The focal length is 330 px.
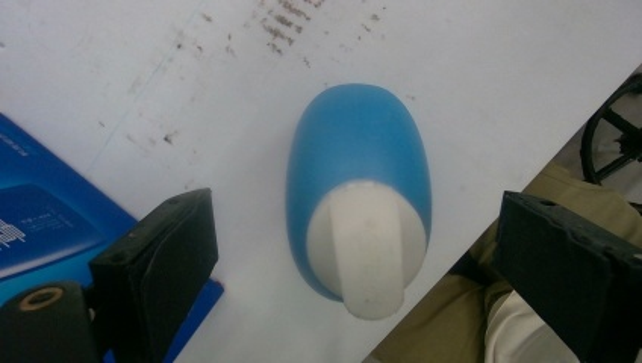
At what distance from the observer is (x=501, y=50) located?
0.26 meters

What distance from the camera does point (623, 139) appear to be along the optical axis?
0.82 m

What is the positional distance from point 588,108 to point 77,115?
16.55 inches

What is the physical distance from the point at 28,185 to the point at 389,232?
0.889 feet

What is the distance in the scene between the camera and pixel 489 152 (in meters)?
0.27

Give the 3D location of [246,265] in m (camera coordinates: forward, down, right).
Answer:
(0.290, 0.074, -0.067)

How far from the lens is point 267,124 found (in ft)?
0.89

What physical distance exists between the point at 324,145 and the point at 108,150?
0.25 m

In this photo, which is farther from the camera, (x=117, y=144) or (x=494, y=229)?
(x=494, y=229)

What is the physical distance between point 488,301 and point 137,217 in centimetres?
43.2

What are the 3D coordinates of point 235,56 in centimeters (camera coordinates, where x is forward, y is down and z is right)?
(26.4, -10.1, -6.9)

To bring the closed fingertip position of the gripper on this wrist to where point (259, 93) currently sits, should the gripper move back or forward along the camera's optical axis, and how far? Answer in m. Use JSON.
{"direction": "forward", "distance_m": 0.154}

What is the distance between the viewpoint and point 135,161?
0.916 ft

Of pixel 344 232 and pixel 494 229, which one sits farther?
pixel 494 229

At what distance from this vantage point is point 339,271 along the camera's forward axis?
0.277 feet

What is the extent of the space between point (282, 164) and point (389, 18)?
143 mm

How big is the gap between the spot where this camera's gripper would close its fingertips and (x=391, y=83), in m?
0.18

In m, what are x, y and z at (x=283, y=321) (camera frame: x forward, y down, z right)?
(0.297, 0.126, -0.034)

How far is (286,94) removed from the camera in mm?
267

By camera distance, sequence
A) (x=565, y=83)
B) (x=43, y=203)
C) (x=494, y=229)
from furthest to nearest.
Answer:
(x=494, y=229), (x=565, y=83), (x=43, y=203)

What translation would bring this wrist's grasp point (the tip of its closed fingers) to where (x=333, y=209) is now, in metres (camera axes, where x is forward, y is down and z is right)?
(-0.024, 0.000, -0.006)

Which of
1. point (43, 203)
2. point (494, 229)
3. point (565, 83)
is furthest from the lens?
point (494, 229)

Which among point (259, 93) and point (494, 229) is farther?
point (494, 229)

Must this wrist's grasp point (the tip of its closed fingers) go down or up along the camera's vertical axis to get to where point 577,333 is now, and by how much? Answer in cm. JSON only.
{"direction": "down", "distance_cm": 2.4}

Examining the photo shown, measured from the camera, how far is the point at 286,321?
0.30 meters

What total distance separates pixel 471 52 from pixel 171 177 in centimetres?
26.7

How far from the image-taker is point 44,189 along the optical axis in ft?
0.79
